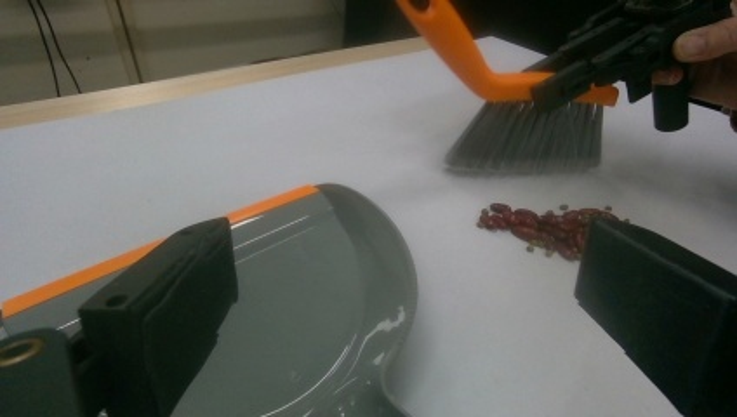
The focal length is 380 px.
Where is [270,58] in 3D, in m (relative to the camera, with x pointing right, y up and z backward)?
(-0.416, 0.636, -1.584)

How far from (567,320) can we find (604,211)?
0.13m

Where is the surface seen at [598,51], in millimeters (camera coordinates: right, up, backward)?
(176, 121, -286)

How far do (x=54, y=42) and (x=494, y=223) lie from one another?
133.2cm

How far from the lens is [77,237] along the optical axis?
8.61 inches

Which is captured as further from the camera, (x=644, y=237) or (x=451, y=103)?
(x=451, y=103)

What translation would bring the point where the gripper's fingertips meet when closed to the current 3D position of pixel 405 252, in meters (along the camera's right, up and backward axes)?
(0.010, -0.016, -0.087)

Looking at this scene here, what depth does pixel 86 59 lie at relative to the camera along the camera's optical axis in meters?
1.15

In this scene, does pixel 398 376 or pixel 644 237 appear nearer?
pixel 644 237

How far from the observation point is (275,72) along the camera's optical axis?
1.590ft

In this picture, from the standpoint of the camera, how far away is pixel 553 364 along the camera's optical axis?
0.617 feet

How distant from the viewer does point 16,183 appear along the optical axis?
0.813 ft

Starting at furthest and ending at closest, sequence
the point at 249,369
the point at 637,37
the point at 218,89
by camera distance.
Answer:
the point at 218,89, the point at 637,37, the point at 249,369

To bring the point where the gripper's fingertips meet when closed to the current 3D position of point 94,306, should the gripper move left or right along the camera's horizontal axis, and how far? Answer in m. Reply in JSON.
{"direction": "left", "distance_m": 0.050}

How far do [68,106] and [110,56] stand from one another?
3.477ft

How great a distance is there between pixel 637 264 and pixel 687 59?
10.15 inches

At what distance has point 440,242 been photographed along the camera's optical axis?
9.76 inches

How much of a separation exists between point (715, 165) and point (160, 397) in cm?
50.3

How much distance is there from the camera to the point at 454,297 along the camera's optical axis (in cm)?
21.4

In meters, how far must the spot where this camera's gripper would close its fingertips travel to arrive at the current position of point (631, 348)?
0.06

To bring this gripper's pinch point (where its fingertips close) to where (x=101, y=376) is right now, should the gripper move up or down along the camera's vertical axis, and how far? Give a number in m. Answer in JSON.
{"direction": "down", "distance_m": 0.017}

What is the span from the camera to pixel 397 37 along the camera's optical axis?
4.822ft

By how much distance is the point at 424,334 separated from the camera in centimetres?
19.3

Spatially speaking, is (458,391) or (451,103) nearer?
(458,391)

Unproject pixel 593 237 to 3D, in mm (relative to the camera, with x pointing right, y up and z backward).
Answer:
(52, -6, -86)

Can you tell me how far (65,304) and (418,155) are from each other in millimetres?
258

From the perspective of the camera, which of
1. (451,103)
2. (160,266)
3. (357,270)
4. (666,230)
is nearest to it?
(160,266)
